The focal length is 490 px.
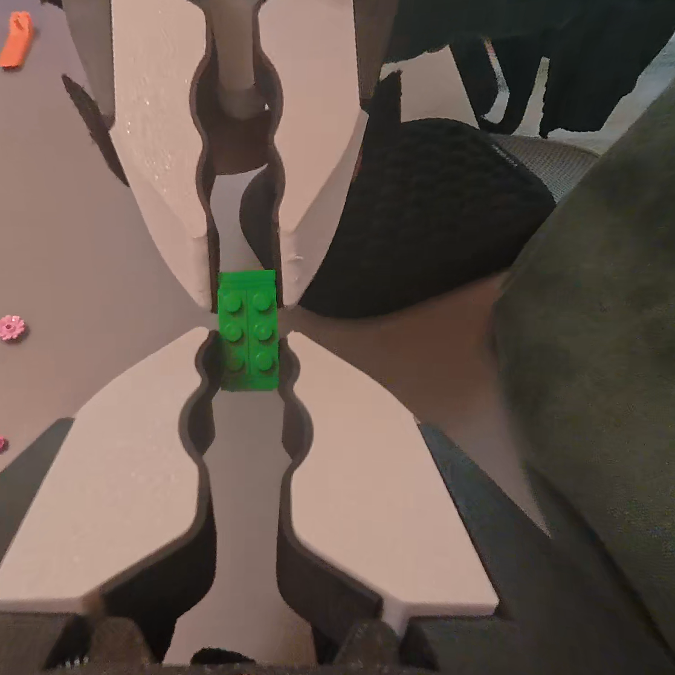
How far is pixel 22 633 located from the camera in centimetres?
5.0

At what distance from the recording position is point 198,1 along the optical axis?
0.508 ft

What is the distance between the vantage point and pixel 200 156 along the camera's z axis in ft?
0.422

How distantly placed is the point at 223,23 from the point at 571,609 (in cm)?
17.8

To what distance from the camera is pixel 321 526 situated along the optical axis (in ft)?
0.235

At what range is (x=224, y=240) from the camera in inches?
11.52

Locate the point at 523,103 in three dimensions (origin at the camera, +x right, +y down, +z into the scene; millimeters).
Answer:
(327, -429, 1019)

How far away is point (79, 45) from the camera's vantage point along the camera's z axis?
0.422 feet

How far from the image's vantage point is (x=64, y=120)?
336mm

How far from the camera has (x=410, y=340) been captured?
270mm

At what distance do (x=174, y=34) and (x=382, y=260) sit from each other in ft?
0.526

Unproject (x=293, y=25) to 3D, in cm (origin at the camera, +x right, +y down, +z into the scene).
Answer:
(-1.4, -8.4, 13.9)

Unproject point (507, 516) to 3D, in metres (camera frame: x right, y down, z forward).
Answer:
(0.025, 0.028, 0.080)

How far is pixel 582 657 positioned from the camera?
0.061 meters

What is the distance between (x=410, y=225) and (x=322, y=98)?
162 millimetres
